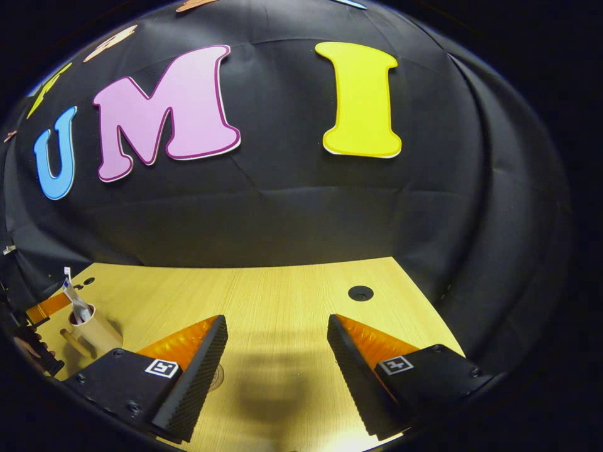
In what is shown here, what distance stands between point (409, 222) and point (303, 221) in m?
0.272

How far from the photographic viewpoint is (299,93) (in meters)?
0.303

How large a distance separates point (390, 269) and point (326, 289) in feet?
0.607

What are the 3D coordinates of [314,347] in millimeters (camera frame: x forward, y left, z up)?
(270, -29, -219)

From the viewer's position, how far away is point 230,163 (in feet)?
1.188

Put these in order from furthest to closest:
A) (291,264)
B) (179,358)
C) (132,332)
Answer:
1. (291,264)
2. (132,332)
3. (179,358)

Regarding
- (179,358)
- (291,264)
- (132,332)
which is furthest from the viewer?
(291,264)

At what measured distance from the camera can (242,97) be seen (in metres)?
0.295

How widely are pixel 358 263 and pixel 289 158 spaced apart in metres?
0.342

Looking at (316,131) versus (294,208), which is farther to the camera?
(294,208)

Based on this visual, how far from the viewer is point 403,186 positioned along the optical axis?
414mm

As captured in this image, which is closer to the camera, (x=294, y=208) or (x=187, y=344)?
(x=187, y=344)

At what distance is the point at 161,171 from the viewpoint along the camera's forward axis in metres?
0.341

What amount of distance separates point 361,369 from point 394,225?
452 mm

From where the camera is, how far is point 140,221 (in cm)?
39.9

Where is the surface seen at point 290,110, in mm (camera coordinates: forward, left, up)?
(321, 11, 244)

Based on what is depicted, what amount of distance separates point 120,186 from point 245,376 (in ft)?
1.742

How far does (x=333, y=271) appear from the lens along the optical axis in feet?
1.604

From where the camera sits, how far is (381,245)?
0.501m

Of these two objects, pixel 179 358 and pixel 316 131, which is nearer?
pixel 179 358

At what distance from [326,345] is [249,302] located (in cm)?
19.0

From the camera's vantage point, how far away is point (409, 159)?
0.380m

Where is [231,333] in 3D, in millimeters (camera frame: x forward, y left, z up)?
(297, 117, -219)
